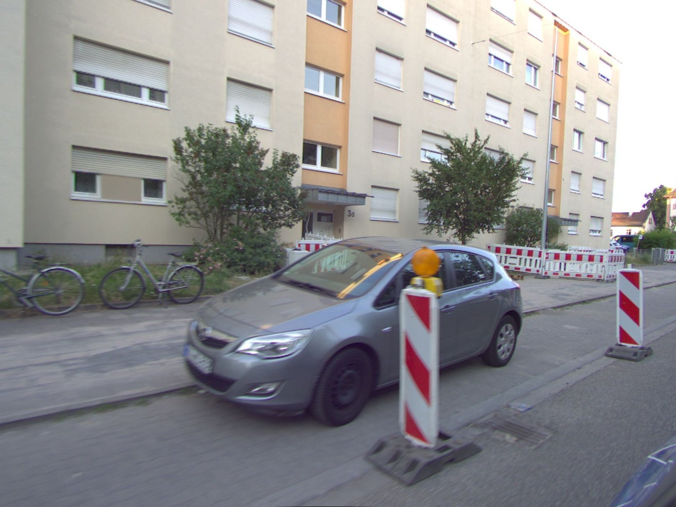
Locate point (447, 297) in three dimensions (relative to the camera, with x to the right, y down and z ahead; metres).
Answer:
(1.12, 0.43, 4.35)

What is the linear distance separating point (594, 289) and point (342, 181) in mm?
9325

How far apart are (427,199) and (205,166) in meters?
9.74

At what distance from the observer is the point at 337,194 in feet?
49.0

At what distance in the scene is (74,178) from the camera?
37.1 ft

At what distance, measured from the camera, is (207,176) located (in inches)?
505

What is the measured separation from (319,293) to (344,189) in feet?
43.5

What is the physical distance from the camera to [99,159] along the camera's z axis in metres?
11.3

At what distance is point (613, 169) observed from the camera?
32.6m

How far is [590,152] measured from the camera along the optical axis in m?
30.0

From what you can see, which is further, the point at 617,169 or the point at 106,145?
the point at 617,169

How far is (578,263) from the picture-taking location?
62.4 ft

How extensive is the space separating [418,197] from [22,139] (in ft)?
48.4

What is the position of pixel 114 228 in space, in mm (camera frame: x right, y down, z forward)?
(-6274, -678, 11565)

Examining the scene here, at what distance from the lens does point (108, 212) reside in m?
11.4

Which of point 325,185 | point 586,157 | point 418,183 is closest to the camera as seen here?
point 325,185

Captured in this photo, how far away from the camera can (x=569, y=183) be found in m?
28.3

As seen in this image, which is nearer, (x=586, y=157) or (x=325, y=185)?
(x=325, y=185)

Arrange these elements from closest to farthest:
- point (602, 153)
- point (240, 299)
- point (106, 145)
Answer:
point (240, 299), point (106, 145), point (602, 153)

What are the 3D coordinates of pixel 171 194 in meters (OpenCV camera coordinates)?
(-4.99, -1.68, 12.38)

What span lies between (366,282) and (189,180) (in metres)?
9.73

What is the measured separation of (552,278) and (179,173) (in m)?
13.4

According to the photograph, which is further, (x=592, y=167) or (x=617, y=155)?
(x=617, y=155)
